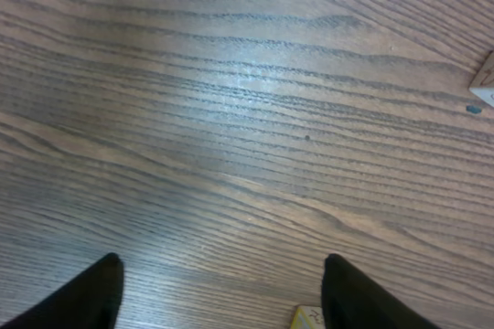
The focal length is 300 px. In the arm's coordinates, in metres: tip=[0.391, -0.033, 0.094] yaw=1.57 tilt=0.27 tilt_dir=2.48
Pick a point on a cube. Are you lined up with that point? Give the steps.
Cube: at (490, 83)
Going straight down, the gripper lands at: (191, 180)
Offset right in the picture ≈ 0.198 m
Offset up in the picture ≈ 0.063 m
Picture right, in the arm's axes = (cos(yaw), sin(yaw)) = (cos(1.57), sin(1.57)) = (0.001, 1.000)
Picture up, in the arm's axes = (-sin(yaw), cos(yaw)) = (-1.000, 0.001)
Move = offset right × picture right + offset up × picture up = 0.198 × (0.001, 1.000) + 0.063 × (-1.000, 0.001) = (-0.063, 0.198) m
New position = tip + move = (0.391, -0.033) + (-0.063, 0.198) = (0.328, 0.165) m
Distance to move = √((-0.063)² + 0.198²) = 0.208 m
Lined up (within 0.02 m)? 0.208 ≥ 0.02, so no
